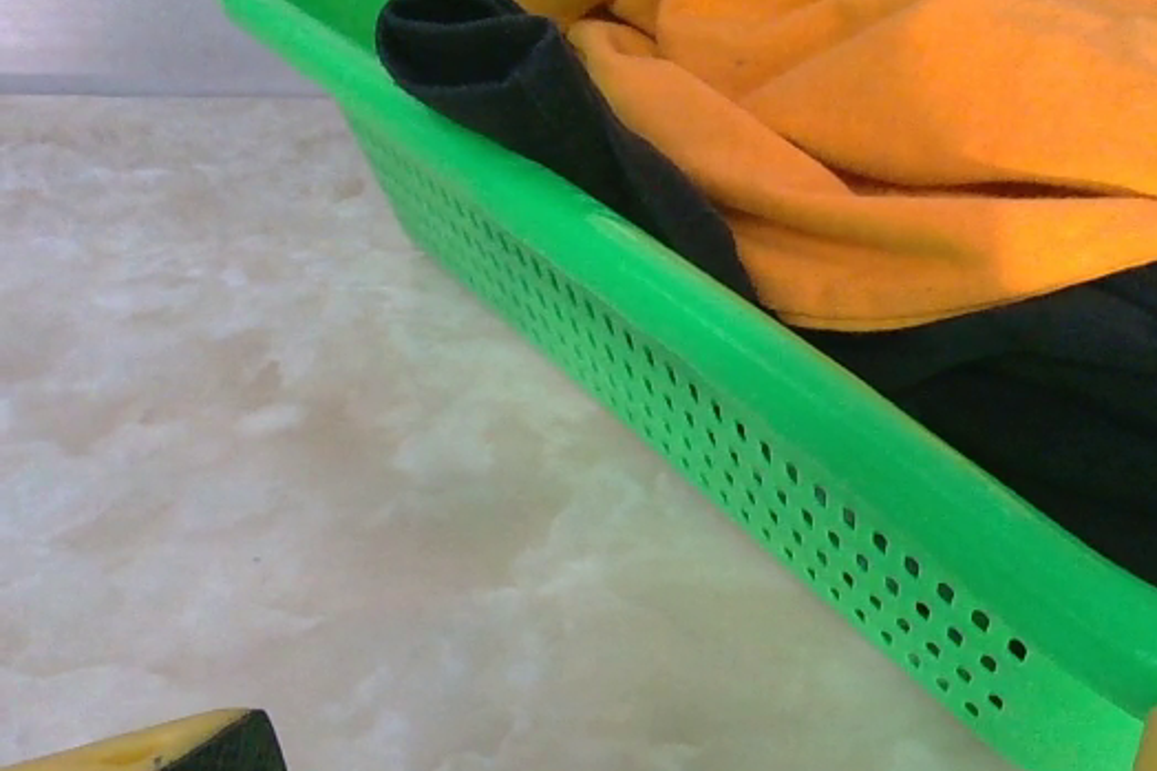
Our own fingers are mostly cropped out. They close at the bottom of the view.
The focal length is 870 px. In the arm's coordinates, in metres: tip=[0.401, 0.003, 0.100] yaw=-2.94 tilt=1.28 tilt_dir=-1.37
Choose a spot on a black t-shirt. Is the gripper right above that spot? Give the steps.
Black t-shirt: at (1149, 438)
Going straight down, the gripper lands: below the image
Gap right in the image ≈ 0.077 m
Gap up in the image ≈ 0.064 m
Image right, in the arm's axes = (cos(yaw), sin(yaw)) = (cos(-2.94), sin(-2.94)) = (-0.980, -0.200)
Image up, in the arm's axes = (-sin(yaw), cos(yaw)) = (0.200, -0.980)
Move = gap right × image right + gap up × image up = 0.077 × (-0.980, -0.200) + 0.064 × (0.200, -0.980) = (-0.063, -0.078) m
Goal = tip + move = (0.401, 0.003) + (-0.063, -0.078) = (0.338, -0.075) m
Length of the move = √((-0.063)² + (-0.078)²) = 0.100 m
Lined up (within 0.02 m)? 0.100 ≥ 0.02, so no
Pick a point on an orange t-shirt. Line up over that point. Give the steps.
Orange t-shirt: at (994, 82)
Going straight down, the gripper lands: below the image
Gap right in the image ≈ 0.060 m
Gap up in the image ≈ 0.134 m
Image right, in the arm's axes = (cos(yaw), sin(yaw)) = (cos(-2.94), sin(-2.94)) = (-0.980, -0.200)
Image up, in the arm's axes = (-sin(yaw), cos(yaw)) = (0.200, -0.980)
Move = gap right × image right + gap up × image up = 0.060 × (-0.980, -0.200) + 0.134 × (0.200, -0.980) = (-0.032, -0.143) m
Goal = tip + move = (0.401, 0.003) + (-0.032, -0.143) = (0.369, -0.140) m
Length of the move = √((-0.032)² + (-0.143)²) = 0.147 m
Lined up already (within 0.02 m)? 0.147 ≥ 0.02, so no
